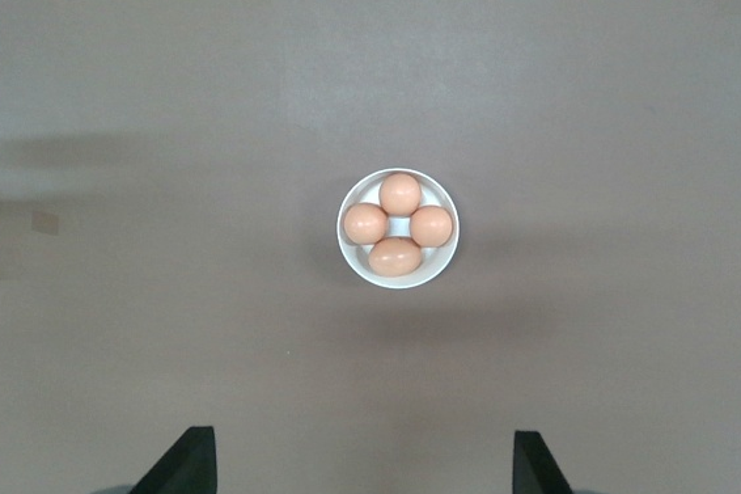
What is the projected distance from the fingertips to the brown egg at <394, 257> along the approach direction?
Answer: 0.346 meters
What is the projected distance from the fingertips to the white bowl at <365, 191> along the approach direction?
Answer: 0.370 meters
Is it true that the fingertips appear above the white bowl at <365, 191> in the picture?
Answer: no
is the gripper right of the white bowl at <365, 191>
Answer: yes
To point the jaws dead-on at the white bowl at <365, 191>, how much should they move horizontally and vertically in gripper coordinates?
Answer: 0.023 meters to the left, 0.084 meters up
